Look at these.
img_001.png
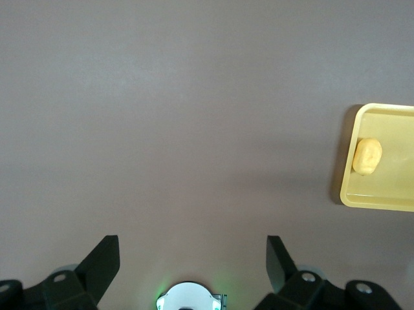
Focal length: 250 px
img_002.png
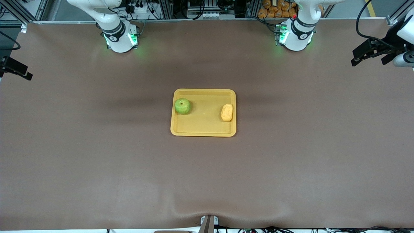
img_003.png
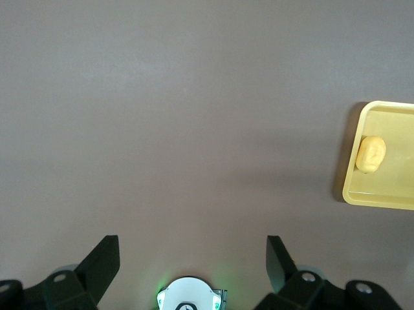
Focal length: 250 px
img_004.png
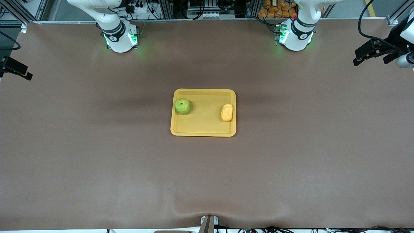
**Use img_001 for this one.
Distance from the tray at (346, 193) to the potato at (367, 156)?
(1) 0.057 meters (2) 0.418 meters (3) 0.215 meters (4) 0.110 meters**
4

